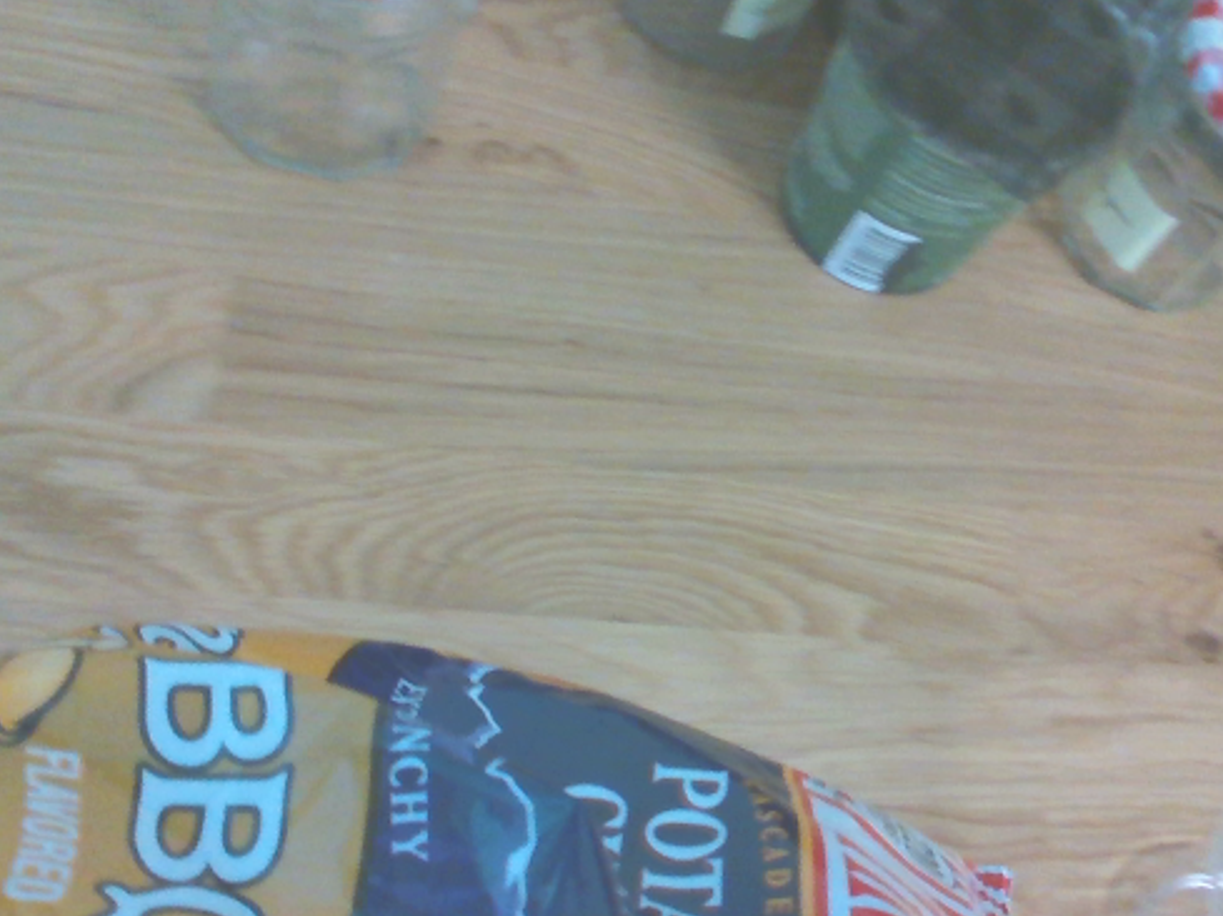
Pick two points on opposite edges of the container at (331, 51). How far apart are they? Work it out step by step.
True size ≈ 6.8 cm
Opposite edges: (211, 67), (443, 67)
Size in the image = 443 - 211 = 232 px
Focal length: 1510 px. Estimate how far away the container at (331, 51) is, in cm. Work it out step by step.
Distance = focal length * true size / size in the image = 1510 * 6.8 / 232 = 44.3 cm
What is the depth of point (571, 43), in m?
0.524
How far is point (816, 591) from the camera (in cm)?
46.1
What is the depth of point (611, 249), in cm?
49.3
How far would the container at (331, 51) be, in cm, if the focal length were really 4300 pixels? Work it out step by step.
Distance = focal length * true size / size in the image = 4300 * 6.8 / 232 = 126.0 cm
